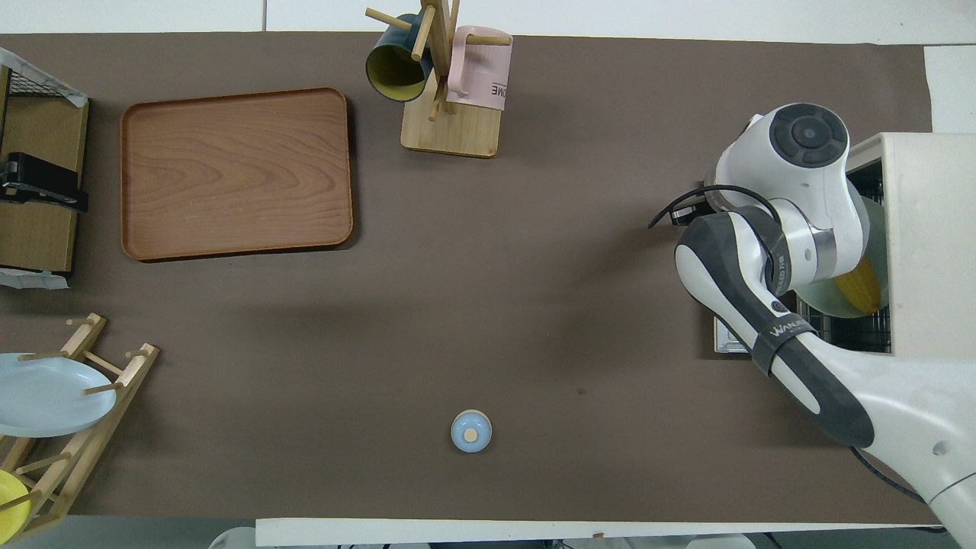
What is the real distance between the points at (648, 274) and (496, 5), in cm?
52.2
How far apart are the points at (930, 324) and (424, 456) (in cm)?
70.9
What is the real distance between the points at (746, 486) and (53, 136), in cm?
124.6
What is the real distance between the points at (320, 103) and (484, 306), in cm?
43.6
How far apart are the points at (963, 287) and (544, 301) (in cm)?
53.9
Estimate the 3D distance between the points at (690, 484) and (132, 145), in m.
1.061
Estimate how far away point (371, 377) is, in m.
0.838
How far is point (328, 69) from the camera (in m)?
0.882
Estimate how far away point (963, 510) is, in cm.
34.9
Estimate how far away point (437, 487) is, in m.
0.819
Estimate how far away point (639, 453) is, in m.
0.826
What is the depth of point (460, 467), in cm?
82.3
